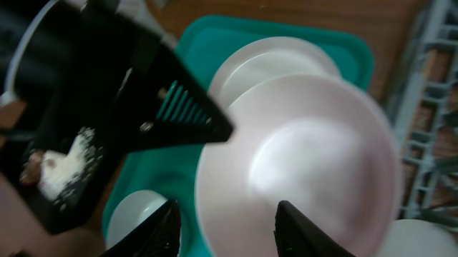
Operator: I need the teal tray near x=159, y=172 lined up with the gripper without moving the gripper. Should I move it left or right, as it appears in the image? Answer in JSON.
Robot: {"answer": "right"}
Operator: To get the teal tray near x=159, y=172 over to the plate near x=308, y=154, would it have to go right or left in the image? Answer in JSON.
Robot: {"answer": "right"}
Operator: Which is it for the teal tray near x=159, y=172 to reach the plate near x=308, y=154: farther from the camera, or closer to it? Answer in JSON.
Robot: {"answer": "closer"}
